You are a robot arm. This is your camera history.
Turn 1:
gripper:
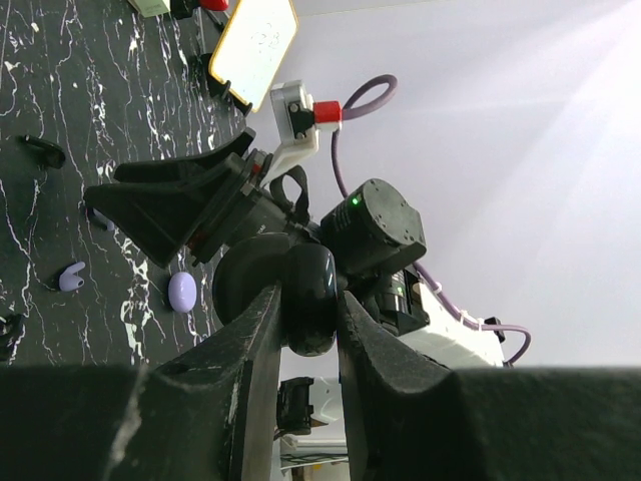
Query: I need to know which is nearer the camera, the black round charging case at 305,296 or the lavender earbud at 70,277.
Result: The black round charging case.
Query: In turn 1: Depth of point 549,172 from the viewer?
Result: Somewhere near 841 millimeters.
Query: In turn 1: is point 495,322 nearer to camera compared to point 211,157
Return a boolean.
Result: False
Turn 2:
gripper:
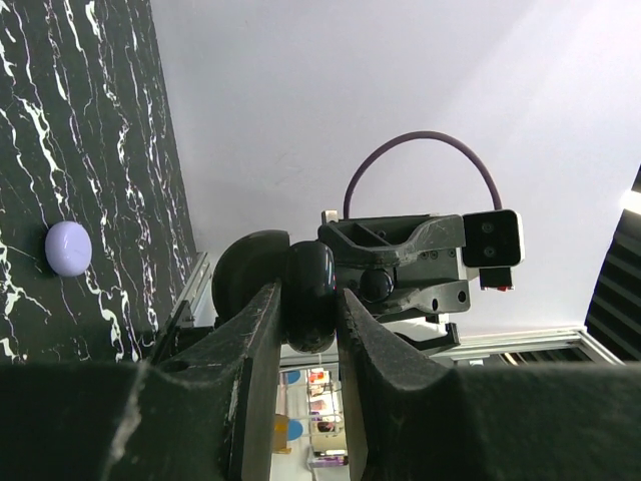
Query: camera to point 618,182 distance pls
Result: Its depth is about 824 millimeters.
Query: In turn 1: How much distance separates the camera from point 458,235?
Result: That's 879 millimeters.
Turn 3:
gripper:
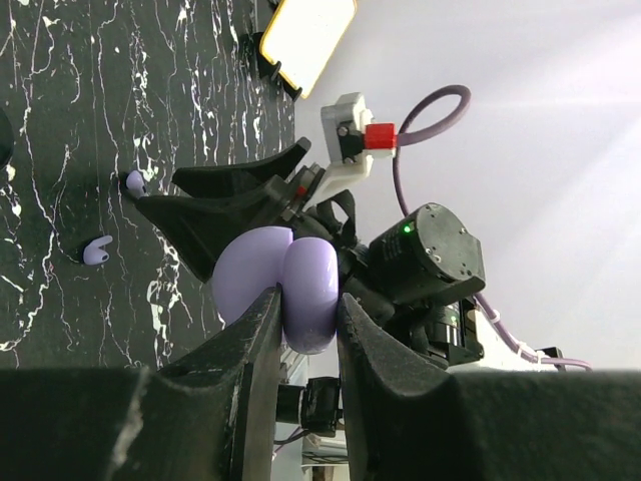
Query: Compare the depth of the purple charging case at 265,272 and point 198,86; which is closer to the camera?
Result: The purple charging case at 265,272 is nearer.
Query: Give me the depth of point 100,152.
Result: About 302 millimeters from the camera.
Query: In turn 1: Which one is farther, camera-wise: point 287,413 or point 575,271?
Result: Farther: point 575,271
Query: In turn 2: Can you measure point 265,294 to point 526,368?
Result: About 103 millimeters apart.
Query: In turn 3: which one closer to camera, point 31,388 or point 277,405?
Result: point 31,388
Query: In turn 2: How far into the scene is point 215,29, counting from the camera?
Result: Around 693 millimeters.
